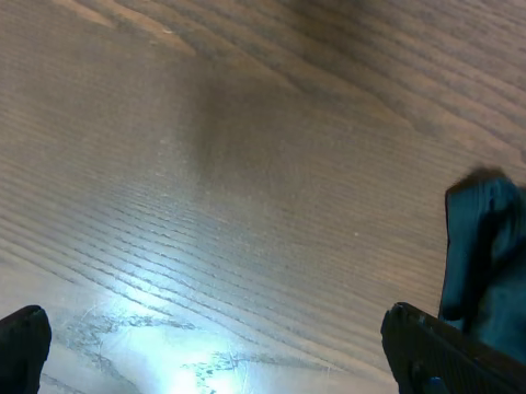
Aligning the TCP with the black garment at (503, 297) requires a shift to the right.
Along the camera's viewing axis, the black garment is 9.9 inches out.
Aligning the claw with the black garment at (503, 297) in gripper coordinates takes 8.0 inches to the right and 4.0 inches down.
